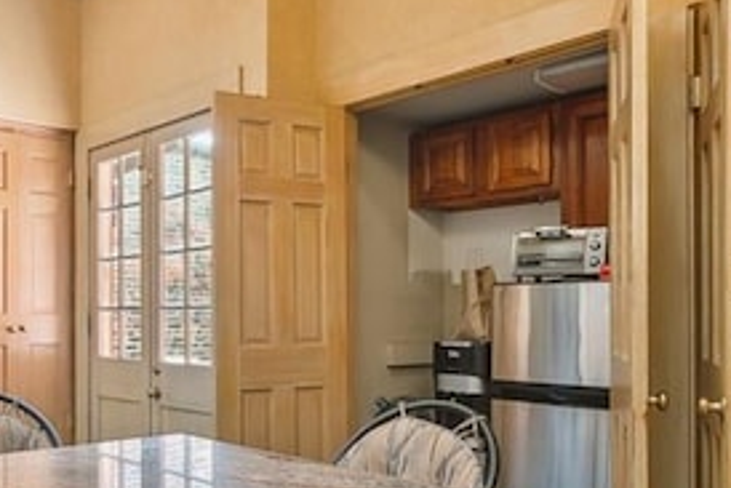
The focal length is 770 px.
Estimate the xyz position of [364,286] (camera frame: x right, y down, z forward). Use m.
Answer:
(-0.03, 0.24, 4.07)

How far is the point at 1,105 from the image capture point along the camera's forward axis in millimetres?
4221

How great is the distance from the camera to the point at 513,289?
12.1 feet

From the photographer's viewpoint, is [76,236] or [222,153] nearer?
[222,153]

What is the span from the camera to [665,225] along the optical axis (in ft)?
9.33

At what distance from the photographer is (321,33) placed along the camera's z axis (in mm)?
3910

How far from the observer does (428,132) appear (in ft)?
14.6

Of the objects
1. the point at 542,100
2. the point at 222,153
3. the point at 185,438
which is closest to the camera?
the point at 185,438

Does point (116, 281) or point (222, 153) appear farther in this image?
point (116, 281)

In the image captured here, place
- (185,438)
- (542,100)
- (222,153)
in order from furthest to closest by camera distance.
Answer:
(542,100) > (222,153) > (185,438)

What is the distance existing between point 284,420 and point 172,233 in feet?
3.73

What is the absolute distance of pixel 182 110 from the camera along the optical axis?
3851 mm

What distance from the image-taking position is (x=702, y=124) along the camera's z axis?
272cm

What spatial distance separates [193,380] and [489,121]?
203cm

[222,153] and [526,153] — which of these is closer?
[222,153]

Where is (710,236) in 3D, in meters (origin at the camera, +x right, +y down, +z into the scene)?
(1.02, -0.01, 2.57)

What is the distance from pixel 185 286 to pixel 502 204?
174cm

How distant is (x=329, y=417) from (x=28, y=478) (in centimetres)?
206

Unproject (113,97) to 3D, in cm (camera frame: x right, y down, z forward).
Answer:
(-149, -85, 441)

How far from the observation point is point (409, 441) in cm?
208

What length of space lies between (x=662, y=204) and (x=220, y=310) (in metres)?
1.76

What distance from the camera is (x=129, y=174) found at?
4.22 m

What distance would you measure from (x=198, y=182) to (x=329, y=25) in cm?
99
